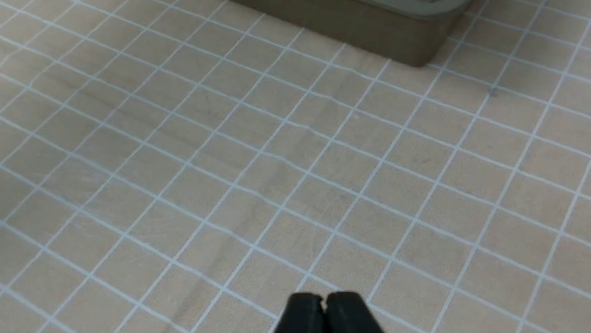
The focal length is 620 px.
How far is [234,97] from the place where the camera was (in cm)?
56.2

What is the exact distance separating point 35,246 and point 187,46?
23.9 centimetres

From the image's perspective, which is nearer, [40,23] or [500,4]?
[500,4]

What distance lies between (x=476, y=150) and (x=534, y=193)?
5.7 cm

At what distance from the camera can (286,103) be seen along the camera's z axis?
1.809ft

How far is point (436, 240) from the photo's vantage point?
17.85 inches

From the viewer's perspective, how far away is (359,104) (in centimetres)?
54.3

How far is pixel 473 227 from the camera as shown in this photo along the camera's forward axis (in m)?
0.46

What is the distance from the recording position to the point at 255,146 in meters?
0.53

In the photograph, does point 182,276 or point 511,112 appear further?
point 511,112

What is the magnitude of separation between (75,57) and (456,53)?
0.37 meters

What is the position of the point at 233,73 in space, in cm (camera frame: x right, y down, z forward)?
(-5.8, -8.7, 58.1)

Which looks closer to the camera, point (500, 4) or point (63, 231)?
point (63, 231)

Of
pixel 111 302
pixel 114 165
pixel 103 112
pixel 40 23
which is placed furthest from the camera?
pixel 40 23

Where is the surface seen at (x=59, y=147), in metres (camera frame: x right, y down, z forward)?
(-0.206, -0.017, 0.545)

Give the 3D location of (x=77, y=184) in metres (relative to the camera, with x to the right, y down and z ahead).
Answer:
(-0.181, 0.015, 0.518)

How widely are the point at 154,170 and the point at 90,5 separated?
24.6cm

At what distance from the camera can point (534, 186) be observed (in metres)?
0.47

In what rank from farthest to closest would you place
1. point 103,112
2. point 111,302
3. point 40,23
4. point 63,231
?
point 40,23 > point 103,112 > point 63,231 > point 111,302

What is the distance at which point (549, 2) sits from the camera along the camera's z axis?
600 millimetres

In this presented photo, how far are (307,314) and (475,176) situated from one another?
16.06 inches

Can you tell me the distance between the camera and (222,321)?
16.97 inches

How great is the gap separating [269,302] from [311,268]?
3.9 centimetres
